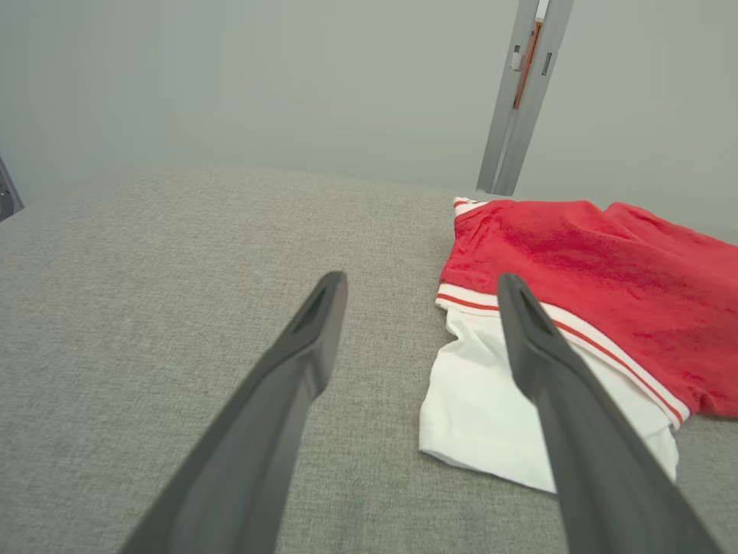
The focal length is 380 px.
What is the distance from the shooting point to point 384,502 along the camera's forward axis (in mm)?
165

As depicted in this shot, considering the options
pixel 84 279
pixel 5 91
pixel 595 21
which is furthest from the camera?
pixel 5 91

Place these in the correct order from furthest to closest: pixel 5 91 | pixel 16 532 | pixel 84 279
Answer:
pixel 5 91 > pixel 84 279 > pixel 16 532

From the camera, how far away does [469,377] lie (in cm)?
20.6

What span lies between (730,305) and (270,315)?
275 mm

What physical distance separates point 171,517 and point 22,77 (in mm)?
960

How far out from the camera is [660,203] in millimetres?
701

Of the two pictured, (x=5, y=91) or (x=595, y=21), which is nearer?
(x=595, y=21)

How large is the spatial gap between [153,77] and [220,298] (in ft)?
2.060

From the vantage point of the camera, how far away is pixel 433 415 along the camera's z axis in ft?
0.605

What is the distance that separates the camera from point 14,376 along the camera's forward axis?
0.207 metres

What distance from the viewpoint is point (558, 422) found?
6.7cm

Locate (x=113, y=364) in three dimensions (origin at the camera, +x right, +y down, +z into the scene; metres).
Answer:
(-0.136, 0.046, 0.214)

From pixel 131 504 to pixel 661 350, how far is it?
0.887 ft

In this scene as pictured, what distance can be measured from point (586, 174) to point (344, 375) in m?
0.694

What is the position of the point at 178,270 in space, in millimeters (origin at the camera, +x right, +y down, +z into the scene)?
(-132, -5, 276)

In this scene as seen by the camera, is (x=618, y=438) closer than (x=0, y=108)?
Yes

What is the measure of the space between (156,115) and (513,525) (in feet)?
2.724

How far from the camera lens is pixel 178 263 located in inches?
11.07

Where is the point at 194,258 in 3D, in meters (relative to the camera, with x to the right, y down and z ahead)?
(-0.126, -0.014, 0.287)

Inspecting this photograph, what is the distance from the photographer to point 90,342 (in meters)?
0.226

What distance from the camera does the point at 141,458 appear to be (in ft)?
0.582

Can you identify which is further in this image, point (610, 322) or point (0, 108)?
point (0, 108)
